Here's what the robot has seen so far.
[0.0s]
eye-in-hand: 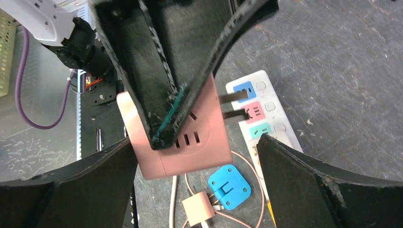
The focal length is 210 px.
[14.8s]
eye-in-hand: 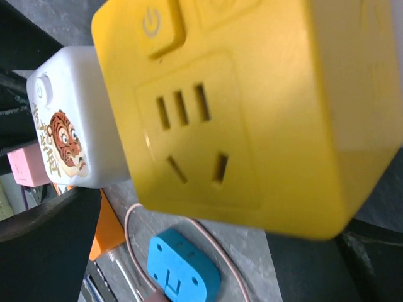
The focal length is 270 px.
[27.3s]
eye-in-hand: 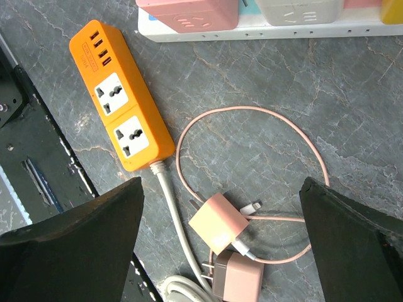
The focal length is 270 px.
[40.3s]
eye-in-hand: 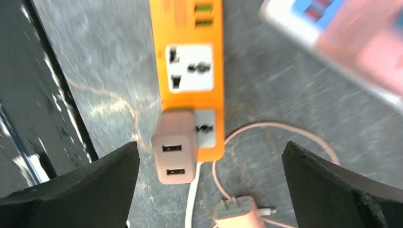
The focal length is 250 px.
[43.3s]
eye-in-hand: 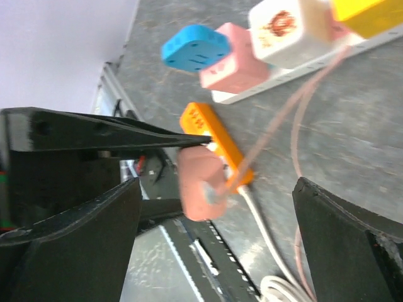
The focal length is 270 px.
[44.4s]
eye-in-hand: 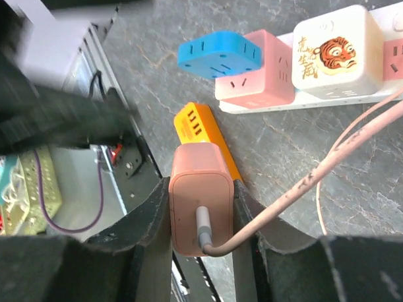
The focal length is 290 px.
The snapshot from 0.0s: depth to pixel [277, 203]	11.1 cm
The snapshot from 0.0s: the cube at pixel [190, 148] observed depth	12.4 cm
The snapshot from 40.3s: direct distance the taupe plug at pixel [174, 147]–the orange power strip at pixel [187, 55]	6.7 cm
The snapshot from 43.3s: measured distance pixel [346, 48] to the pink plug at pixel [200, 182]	20.7 cm
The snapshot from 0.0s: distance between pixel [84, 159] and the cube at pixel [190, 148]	5.6 cm
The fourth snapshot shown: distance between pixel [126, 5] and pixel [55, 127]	13.1 cm
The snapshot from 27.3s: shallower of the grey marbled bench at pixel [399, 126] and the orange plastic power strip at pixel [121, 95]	The grey marbled bench
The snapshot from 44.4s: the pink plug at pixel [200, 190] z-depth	11.9 cm
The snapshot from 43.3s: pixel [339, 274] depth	9.0 cm
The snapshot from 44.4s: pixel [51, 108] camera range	13.3 cm
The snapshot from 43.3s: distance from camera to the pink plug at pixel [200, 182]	18.2 cm
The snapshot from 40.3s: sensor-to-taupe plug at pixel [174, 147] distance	16.2 cm
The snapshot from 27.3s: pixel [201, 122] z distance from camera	28.1 cm
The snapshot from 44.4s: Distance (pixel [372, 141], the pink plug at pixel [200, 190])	22.4 cm
